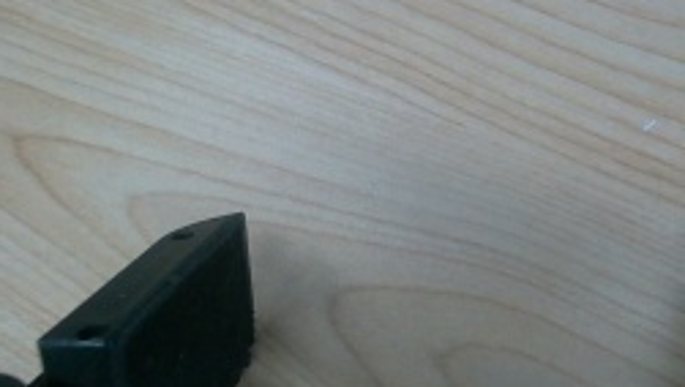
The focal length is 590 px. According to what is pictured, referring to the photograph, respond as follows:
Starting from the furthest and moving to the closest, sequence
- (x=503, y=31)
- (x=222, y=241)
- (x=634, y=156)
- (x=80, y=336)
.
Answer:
1. (x=503, y=31)
2. (x=634, y=156)
3. (x=222, y=241)
4. (x=80, y=336)

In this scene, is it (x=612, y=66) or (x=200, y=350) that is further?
(x=612, y=66)

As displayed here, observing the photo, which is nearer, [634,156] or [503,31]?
[634,156]

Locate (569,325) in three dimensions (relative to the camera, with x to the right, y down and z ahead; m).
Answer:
(0.040, 0.023, 0.099)

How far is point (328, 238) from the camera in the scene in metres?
0.11

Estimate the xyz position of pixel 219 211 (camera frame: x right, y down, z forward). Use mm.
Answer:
(-24, 4, 121)

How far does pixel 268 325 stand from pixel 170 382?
1.42 inches

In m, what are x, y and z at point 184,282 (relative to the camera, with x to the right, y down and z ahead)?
(-0.019, 0.011, 0.076)

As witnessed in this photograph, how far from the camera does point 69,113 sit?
138mm

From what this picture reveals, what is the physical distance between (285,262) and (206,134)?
35 millimetres

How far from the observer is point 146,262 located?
3.16 inches

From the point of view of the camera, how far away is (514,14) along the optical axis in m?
0.14

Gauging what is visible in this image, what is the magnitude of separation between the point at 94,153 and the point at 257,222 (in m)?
0.04

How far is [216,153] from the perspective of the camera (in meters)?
0.13

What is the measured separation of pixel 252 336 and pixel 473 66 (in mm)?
73

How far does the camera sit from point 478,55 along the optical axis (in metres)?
0.13

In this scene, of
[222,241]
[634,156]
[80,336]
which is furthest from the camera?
[634,156]

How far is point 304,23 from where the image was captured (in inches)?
5.59

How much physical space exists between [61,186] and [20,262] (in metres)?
0.02

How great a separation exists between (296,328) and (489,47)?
7.4 cm

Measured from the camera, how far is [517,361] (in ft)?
0.32

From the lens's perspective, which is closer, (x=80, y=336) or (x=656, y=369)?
(x=80, y=336)

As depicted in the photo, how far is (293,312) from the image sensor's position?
10.8 cm
